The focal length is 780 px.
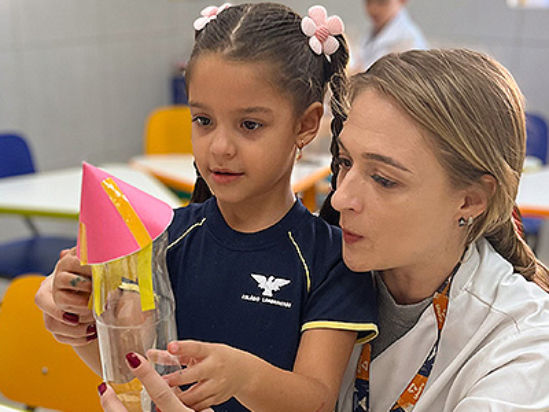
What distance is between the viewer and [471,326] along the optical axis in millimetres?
1023

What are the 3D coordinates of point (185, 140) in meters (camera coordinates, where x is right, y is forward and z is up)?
(-0.41, 3.63, 0.30)

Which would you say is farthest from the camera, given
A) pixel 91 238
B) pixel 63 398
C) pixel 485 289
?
pixel 63 398

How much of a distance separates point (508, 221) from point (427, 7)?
11.5 feet

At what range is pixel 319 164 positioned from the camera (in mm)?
3084

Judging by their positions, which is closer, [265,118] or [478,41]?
[265,118]

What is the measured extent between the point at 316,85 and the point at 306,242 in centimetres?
21

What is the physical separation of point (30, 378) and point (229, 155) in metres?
0.89

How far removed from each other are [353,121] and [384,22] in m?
2.96

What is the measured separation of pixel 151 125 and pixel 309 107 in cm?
266

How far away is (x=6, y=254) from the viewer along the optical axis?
291 centimetres

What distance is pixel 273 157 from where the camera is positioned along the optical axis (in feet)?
3.25

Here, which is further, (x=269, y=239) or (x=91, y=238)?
(x=269, y=239)

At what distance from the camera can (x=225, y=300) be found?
106 centimetres

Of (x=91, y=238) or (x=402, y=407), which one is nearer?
(x=91, y=238)

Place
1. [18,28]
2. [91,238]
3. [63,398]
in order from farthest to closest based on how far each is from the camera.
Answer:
[18,28]
[63,398]
[91,238]

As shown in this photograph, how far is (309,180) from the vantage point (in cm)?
286

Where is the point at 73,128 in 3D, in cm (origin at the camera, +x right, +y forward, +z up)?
(-112, 434, 43)

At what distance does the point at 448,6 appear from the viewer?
4.28 m

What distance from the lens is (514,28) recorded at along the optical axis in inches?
162

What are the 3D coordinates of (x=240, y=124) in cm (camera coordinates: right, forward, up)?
(-4, 98, 10)

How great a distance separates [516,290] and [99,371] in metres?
0.59

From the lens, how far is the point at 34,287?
157cm
